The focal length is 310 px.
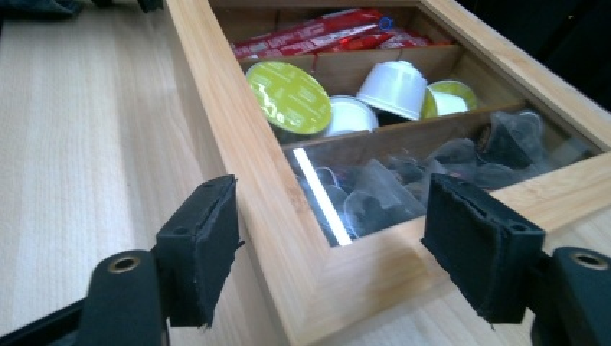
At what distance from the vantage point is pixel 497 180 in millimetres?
185

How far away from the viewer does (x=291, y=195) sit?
0.121 meters

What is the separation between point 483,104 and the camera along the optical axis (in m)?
0.245

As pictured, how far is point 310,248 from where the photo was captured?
111 mm

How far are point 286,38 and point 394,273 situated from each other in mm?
192

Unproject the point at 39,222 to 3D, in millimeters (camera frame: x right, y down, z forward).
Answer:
(-151, 29, 177)

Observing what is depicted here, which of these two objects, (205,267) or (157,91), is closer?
(205,267)

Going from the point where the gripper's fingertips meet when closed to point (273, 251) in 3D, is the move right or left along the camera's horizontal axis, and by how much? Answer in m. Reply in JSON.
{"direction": "left", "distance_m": 0.018}

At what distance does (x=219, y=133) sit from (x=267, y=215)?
0.046 m

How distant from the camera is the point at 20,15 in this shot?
29.2cm

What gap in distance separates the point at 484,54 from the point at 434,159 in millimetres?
107

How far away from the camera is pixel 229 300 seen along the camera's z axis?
0.553 feet

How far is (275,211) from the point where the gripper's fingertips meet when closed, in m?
0.020

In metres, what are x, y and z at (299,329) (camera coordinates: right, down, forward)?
(-0.002, 0.048, 0.097)

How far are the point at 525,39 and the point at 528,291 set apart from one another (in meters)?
1.685

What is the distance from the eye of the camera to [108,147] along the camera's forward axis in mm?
217

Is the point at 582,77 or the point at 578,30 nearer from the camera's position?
the point at 578,30

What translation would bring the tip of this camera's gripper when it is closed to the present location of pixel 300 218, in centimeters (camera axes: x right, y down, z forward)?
(-1.0, 1.0, 0.4)

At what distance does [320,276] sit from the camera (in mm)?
106

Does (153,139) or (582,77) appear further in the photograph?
(582,77)

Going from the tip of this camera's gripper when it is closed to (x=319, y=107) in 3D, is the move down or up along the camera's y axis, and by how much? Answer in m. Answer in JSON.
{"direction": "up", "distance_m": 0.045}

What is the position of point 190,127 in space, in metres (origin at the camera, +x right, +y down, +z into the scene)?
(-0.083, -0.033, 0.227)

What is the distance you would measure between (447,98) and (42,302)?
0.861ft

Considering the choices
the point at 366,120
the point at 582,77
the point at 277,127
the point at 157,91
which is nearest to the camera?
the point at 277,127

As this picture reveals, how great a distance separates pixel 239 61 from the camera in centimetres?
18.1

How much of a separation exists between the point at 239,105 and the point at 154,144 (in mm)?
118

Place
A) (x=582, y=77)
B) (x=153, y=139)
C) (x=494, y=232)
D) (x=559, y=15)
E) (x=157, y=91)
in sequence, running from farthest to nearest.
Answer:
(x=582, y=77), (x=559, y=15), (x=157, y=91), (x=153, y=139), (x=494, y=232)
